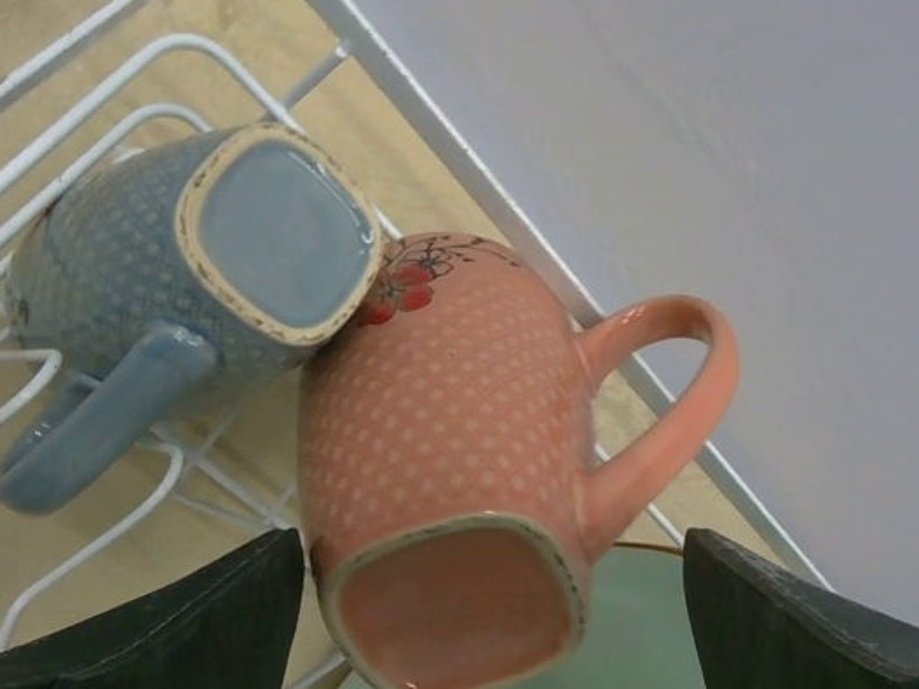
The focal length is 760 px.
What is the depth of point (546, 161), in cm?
35.1
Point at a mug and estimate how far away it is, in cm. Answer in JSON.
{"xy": [466, 510], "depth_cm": 13.8}
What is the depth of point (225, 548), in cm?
25.4
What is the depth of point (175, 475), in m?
0.245
